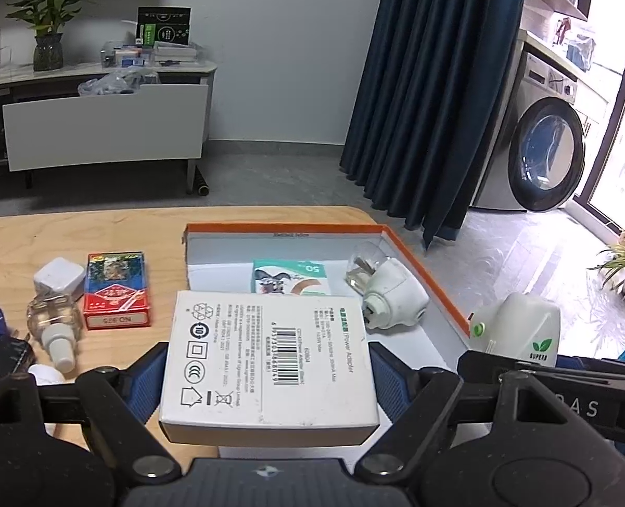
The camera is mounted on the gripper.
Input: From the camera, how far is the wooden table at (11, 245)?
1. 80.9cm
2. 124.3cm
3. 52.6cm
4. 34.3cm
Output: 4. 34.3cm
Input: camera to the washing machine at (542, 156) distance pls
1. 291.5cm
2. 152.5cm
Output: 2. 152.5cm
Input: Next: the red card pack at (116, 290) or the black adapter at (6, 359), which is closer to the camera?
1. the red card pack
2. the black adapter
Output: 2. the black adapter
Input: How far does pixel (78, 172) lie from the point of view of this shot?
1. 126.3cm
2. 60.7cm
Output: 1. 126.3cm
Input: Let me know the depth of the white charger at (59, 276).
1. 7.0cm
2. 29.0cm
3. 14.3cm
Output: 2. 29.0cm
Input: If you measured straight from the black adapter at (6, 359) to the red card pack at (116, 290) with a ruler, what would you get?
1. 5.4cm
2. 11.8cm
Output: 2. 11.8cm
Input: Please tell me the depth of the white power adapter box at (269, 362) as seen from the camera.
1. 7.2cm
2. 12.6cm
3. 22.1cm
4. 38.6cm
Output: 2. 12.6cm
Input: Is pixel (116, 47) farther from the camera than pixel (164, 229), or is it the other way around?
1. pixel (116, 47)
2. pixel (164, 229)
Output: 1. pixel (116, 47)
